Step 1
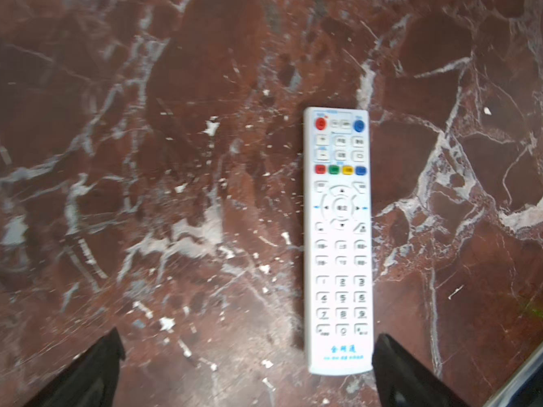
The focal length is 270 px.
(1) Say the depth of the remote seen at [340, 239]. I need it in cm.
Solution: 21cm
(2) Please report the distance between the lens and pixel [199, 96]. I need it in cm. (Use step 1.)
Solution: 21cm
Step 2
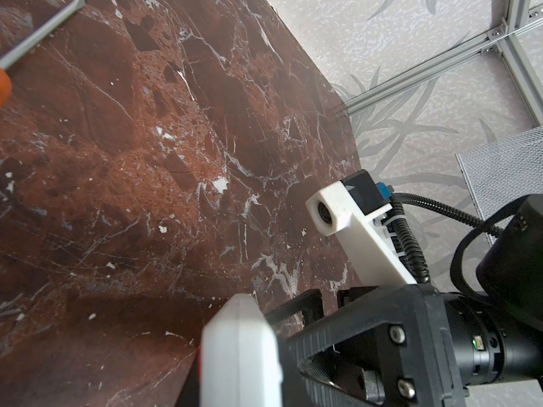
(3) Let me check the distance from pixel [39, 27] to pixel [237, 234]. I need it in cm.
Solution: 19cm
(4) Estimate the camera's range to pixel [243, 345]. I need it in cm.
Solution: 6cm
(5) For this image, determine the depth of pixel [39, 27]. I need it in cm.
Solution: 15cm
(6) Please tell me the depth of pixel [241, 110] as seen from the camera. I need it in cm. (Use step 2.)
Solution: 31cm
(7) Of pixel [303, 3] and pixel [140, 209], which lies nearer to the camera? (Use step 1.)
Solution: pixel [140, 209]
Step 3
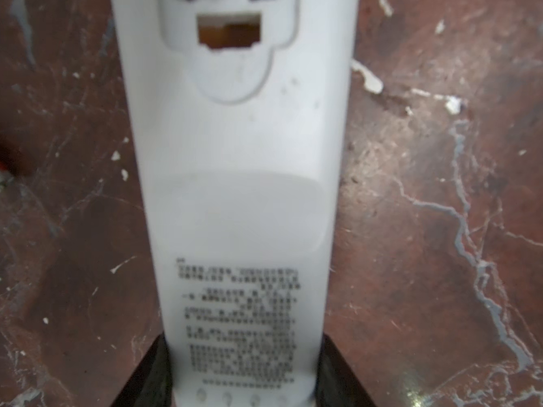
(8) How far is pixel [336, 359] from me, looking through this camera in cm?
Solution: 8cm
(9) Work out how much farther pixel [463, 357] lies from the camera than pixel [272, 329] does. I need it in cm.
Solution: 4cm
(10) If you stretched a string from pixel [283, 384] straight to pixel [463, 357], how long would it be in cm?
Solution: 8cm
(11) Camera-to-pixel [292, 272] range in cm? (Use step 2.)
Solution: 32cm
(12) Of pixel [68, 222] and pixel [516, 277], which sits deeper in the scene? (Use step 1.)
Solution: pixel [516, 277]
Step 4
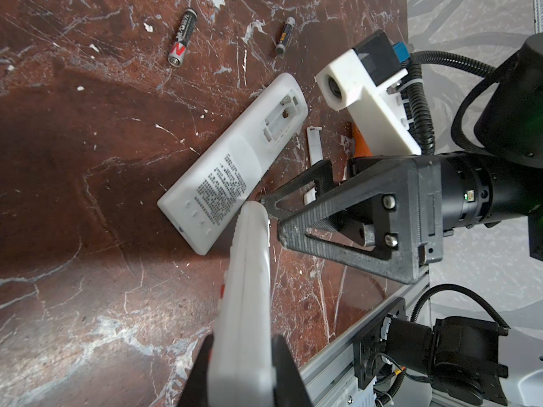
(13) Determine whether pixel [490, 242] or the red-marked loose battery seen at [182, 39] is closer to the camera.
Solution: the red-marked loose battery seen at [182, 39]
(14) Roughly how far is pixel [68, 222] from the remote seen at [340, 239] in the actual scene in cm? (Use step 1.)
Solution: 20cm
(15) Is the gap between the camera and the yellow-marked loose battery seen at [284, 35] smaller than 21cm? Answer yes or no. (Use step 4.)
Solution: no
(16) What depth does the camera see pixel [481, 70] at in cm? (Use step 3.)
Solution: 7cm
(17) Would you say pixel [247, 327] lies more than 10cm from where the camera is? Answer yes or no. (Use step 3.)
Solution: no
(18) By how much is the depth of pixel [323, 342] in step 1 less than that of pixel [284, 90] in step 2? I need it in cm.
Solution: 24cm
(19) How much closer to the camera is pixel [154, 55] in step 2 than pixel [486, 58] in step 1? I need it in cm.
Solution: 4cm
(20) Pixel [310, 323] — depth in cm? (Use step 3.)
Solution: 8cm
